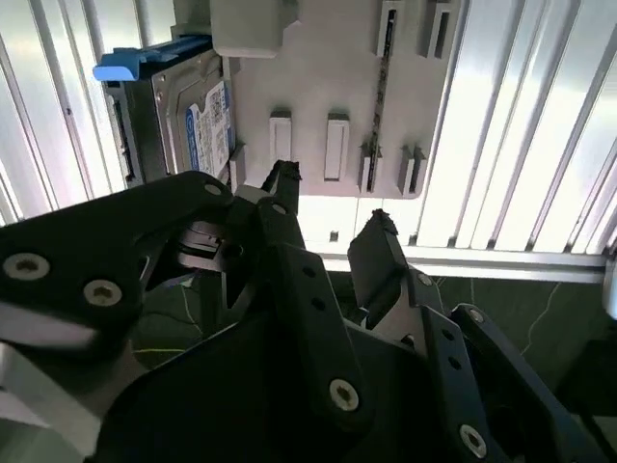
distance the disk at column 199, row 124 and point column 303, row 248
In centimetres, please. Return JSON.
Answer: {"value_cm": 15.2}
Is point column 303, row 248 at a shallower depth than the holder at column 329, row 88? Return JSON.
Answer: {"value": true}
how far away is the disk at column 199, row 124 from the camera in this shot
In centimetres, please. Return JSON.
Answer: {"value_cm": 22.4}
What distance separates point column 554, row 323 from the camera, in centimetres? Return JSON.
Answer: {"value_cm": 147.6}
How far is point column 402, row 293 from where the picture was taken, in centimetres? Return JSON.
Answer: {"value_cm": 11.6}
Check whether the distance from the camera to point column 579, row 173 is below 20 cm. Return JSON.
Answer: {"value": false}
